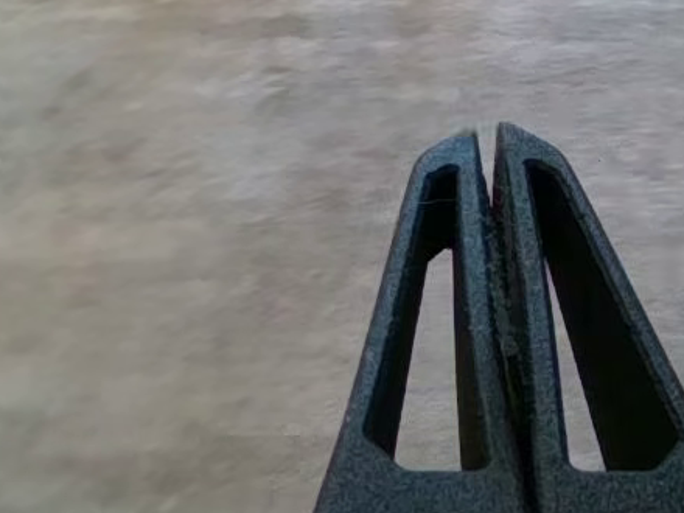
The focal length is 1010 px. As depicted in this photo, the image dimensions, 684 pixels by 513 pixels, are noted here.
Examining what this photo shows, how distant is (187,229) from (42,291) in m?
0.158

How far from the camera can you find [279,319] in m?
0.995

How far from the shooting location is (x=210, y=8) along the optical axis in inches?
49.79

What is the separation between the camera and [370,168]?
1084 mm

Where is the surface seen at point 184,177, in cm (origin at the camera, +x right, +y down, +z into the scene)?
(-17.0, -8.6, 111.4)

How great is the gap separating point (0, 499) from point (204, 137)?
17.17 inches

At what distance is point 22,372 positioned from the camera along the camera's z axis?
3.299 ft

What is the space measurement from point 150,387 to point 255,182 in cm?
25.3

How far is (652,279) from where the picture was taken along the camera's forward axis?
3.138 ft

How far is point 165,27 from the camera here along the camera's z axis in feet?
4.124

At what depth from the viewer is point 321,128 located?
1.126 meters

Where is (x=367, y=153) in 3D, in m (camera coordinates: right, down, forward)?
(0.029, -0.112, 1.096)

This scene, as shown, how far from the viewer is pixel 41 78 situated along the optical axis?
4.055 feet

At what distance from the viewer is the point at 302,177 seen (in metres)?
1.089

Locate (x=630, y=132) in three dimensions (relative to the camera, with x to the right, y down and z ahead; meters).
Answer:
(0.310, -0.132, 1.064)

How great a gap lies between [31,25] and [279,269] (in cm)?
52.3

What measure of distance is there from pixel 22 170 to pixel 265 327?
0.367m
